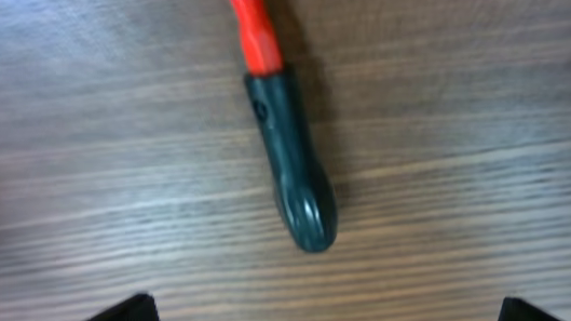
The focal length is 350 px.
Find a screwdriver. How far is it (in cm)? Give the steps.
Location: (304, 194)
Opposite edges: (260, 128), (304, 113)
Size in pixels = sqrt((304 - 260)^2 + (128 - 113)^2) = 46 px
Physical size: about 1.6 cm
Distance from the camera = focal length * physical size / size in pixels = 350 * 1.6 / 46 = 12.2 cm
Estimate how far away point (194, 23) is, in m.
0.115
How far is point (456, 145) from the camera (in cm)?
13.6
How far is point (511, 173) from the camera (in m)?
0.142
